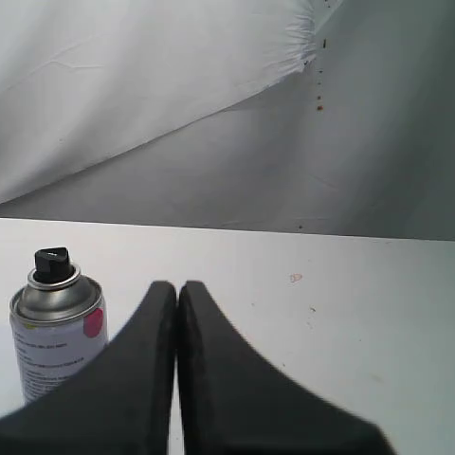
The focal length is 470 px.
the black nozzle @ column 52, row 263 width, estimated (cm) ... 2.2
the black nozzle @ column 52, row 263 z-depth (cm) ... 29.4
